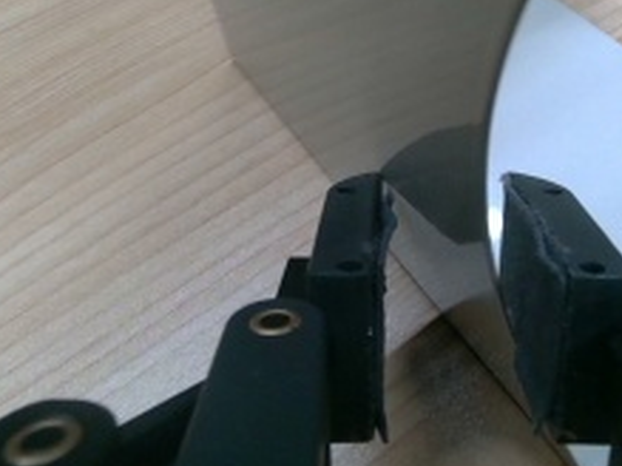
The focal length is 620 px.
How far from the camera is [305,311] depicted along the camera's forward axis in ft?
0.237

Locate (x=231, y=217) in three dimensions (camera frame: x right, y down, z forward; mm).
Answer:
(-18, -4, 143)

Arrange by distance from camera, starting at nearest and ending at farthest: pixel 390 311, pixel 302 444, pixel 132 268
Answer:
pixel 302 444 → pixel 390 311 → pixel 132 268

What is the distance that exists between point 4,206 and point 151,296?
0.049 metres

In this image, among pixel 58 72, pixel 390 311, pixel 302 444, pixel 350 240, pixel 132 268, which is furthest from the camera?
pixel 58 72

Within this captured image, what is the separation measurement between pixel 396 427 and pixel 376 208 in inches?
1.73

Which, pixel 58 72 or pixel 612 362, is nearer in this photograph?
pixel 612 362

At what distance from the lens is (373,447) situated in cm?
11.0

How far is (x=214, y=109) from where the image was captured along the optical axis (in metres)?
0.164

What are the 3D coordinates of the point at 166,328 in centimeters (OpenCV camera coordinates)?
(-2.9, 1.9, 13.0)

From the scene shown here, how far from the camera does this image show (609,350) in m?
0.071

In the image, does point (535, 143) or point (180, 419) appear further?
point (535, 143)

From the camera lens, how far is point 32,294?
0.141m

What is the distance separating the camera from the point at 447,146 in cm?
7.5

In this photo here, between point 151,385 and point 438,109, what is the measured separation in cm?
8.1

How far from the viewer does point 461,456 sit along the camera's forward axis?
0.349 ft

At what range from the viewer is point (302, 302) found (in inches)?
2.90

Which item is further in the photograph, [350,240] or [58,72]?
[58,72]

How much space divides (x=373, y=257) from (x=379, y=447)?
47 mm

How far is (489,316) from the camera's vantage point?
88mm

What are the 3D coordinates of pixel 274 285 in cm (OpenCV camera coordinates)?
(-0.7, 1.1, 13.2)

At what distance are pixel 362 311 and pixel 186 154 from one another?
0.095 m

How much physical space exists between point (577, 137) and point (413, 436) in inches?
3.02
